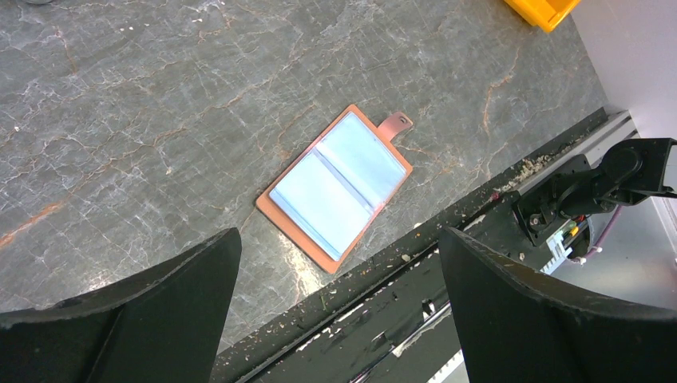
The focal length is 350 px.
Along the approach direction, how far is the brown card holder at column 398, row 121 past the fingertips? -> 22.0 centimeters more.
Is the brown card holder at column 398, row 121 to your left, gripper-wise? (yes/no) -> no
